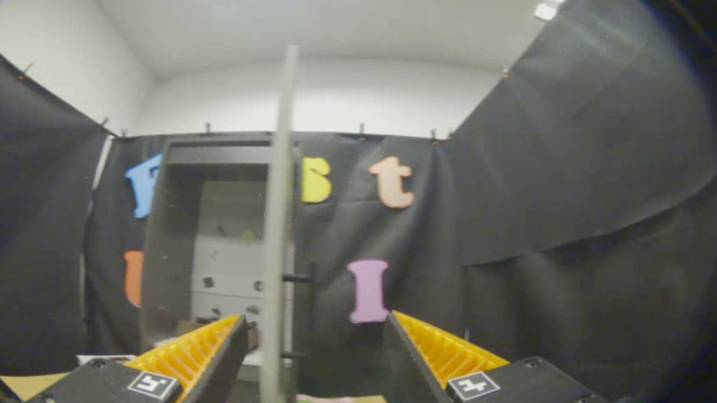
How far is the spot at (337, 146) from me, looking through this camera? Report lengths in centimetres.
120.6 centimetres.
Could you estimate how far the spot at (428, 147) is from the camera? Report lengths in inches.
48.5 inches.
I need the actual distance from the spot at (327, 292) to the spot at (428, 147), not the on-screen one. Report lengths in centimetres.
84.6 centimetres.
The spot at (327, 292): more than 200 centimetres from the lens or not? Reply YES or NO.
NO.
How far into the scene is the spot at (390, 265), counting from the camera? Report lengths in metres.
1.037 metres.
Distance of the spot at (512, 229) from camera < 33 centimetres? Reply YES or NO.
NO.
